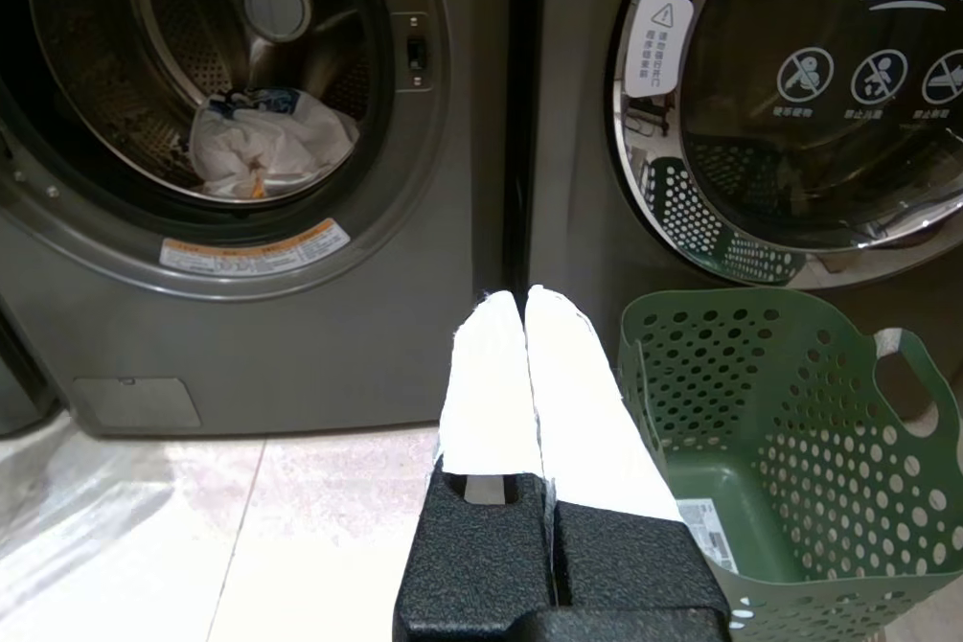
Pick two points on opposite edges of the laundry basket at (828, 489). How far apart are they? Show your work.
True span ≈ 38.2 cm
Edge pixels: (740, 289), (888, 622)
Span in pixels = √((888 − 740)² + (622 − 289)²) = 364 px
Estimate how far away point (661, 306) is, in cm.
75.4
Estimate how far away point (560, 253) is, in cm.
76.0
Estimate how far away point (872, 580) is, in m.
0.52
